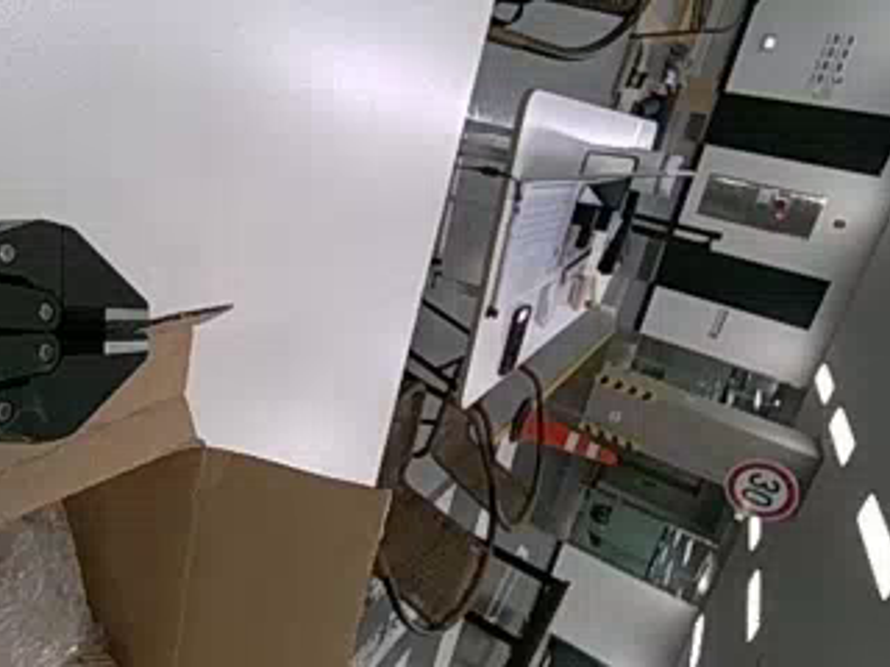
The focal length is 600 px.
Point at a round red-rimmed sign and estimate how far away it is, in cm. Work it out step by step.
Position in the image: (760, 482)
Endpoints: (763, 462), (763, 518)
Size in the image = 518 - 462 = 56 px
True size ≈ 41.7 cm
Distance from the camera = focal length × true size / size in the image = 600 × 41.7 / 56 = 446.8 cm
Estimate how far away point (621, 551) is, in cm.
949.3
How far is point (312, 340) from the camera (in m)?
0.459
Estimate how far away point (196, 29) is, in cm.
28.7
